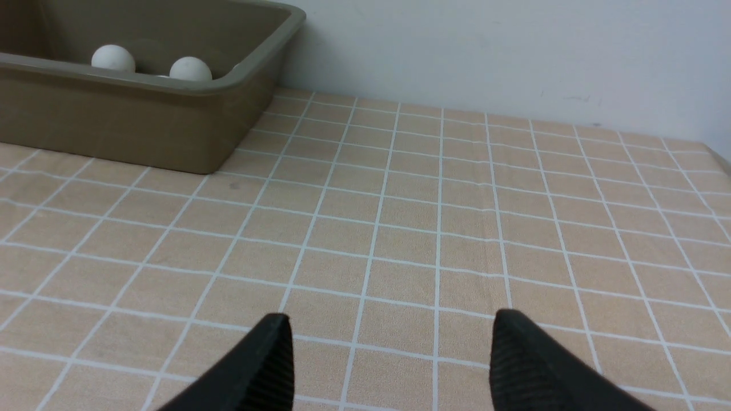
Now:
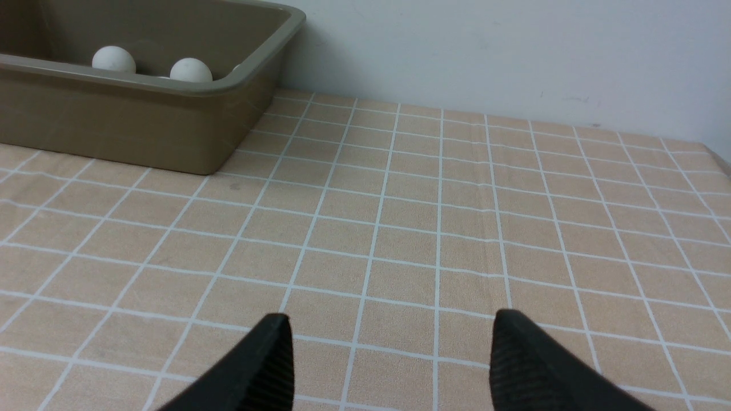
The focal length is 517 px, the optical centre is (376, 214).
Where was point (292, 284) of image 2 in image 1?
[292, 284]
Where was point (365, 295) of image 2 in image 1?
[365, 295]
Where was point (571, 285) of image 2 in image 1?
[571, 285]
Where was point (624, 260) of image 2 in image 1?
[625, 259]
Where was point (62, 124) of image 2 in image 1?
[61, 123]
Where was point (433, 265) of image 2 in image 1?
[433, 264]
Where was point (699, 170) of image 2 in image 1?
[700, 170]
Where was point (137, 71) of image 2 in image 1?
[136, 69]
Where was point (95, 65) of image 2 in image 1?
[94, 64]
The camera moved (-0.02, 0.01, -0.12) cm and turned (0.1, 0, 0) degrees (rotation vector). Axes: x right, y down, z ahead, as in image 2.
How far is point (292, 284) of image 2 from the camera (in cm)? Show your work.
Same point in image 1: (292, 284)
Lens distortion: small
Corrected for the turn = (292, 284) rotated by (-0.1, 0, 0) degrees = (292, 285)
Parallax in y = 285 - 284 = 1 px, too small to triangulate
Depth ≈ 34.2 cm
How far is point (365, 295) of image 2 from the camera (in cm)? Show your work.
Same point in image 1: (365, 295)
Lens distortion: small
Corrected for the turn = (365, 295) rotated by (-0.1, 0, 0) degrees = (365, 296)
Parallax in y = 296 - 295 = 1 px, too small to triangulate
Depth ≈ 34.0 cm
